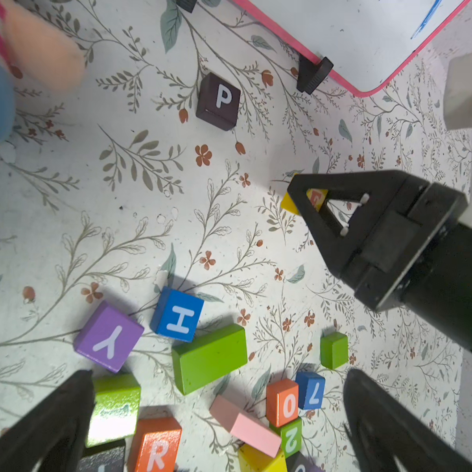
In this shot, which object is farther from the gripper's fingertips, the whiteboard at [357, 32] or the purple cube at [106, 341]?
Answer: whiteboard
I need the whiteboard at [357, 32] at the pale pink block at [239, 423]. Do I move it left or right in the picture?
Answer: left
in the photo, does the pale pink block at [239, 423] have to go down or up to get to the purple cube at [106, 341]?
Answer: up
